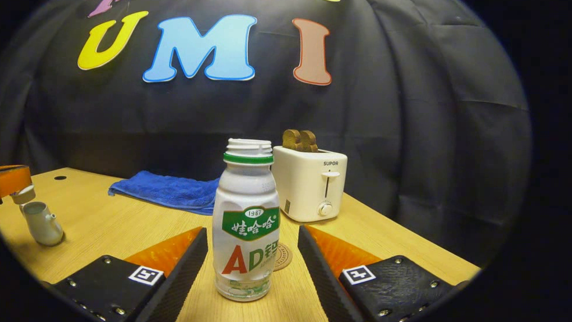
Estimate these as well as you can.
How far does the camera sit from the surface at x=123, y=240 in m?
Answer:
~0.184 meters.
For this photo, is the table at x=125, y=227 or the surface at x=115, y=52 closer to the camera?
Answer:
The table at x=125, y=227.
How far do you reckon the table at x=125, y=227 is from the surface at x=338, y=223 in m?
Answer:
~0.424 meters.
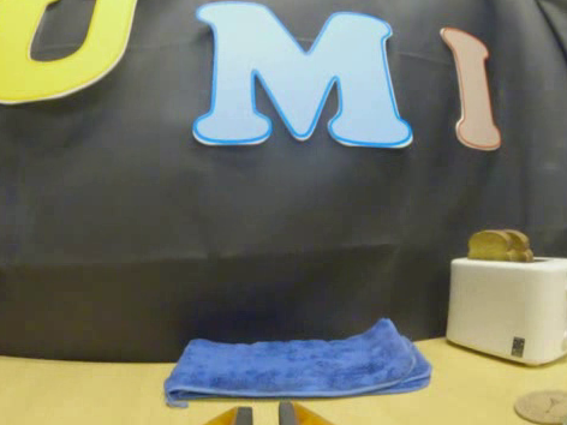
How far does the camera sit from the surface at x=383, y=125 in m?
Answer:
~0.652 meters.
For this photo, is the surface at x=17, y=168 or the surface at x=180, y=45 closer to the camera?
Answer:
The surface at x=17, y=168.
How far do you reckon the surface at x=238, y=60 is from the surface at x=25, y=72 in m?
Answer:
~0.378 meters.
